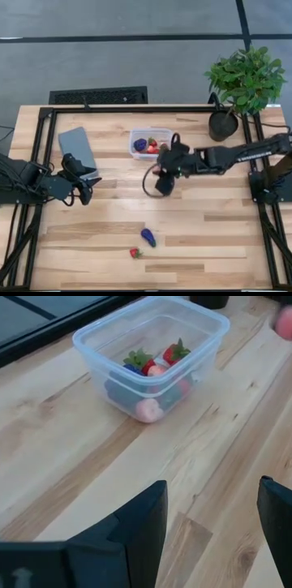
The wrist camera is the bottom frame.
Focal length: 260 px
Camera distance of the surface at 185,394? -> Its depth is about 34.3 centimetres.
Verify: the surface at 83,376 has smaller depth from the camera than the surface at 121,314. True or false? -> False.
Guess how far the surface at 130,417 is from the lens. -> Roughly 33.6 centimetres.
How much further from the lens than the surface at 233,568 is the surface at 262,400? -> Just about 13.5 centimetres.
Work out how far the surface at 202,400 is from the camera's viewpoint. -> Close to 35.6 centimetres.
